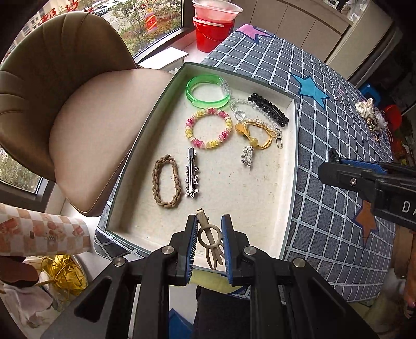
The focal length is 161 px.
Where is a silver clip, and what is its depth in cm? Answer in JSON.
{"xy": [192, 175], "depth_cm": 20.4}
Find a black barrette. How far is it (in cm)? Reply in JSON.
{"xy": [269, 110], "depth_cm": 24.5}
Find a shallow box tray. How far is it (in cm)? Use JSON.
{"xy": [292, 167], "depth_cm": 20.5}
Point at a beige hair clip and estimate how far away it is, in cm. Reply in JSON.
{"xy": [211, 240], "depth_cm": 12.6}
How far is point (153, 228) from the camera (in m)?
0.188
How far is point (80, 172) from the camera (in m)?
0.311
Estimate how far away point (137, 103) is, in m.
0.377
